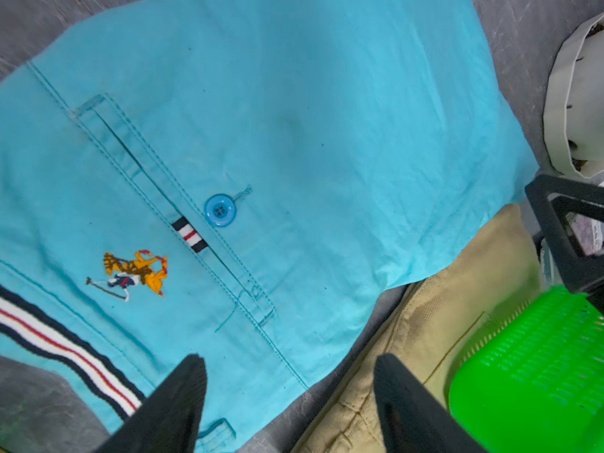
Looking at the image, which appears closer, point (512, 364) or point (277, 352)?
point (277, 352)

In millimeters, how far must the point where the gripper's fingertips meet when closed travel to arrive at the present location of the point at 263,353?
67

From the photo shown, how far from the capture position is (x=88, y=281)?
0.11 m

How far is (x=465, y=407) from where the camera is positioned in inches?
9.10

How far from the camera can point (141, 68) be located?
105 millimetres

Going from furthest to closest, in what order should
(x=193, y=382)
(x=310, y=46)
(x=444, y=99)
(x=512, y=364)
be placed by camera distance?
1. (x=512, y=364)
2. (x=444, y=99)
3. (x=310, y=46)
4. (x=193, y=382)

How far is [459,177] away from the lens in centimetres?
20.3

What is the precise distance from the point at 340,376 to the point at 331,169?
0.558 ft

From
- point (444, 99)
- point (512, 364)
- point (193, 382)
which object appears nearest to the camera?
point (193, 382)

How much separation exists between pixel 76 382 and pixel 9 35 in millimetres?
158

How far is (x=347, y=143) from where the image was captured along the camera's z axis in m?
0.16

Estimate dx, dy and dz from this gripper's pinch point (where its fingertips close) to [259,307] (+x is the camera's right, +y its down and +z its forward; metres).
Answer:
(-0.019, -0.004, 0.056)

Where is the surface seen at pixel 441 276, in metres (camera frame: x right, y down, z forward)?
(0.121, 0.041, 0.231)

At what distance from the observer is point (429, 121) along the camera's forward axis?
185 mm

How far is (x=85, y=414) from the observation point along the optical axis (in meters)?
0.14

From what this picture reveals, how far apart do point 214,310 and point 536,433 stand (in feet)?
0.76

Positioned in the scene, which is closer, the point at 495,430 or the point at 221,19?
the point at 221,19

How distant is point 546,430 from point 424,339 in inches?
3.24

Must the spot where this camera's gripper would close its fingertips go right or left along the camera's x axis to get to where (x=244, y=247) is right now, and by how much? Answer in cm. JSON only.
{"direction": "left", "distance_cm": 2.6}

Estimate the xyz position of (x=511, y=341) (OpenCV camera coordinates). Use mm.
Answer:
(190, 98, 247)

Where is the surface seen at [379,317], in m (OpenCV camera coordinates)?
(0.068, 0.076, 0.233)

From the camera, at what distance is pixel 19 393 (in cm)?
12.4

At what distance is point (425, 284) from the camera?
0.23 m

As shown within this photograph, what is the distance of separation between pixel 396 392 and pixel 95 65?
15.9cm

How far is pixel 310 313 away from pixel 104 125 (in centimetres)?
14.4

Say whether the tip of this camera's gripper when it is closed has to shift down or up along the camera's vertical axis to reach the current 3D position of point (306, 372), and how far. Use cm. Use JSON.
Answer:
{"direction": "down", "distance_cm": 4.1}

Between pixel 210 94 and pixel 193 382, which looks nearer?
pixel 193 382
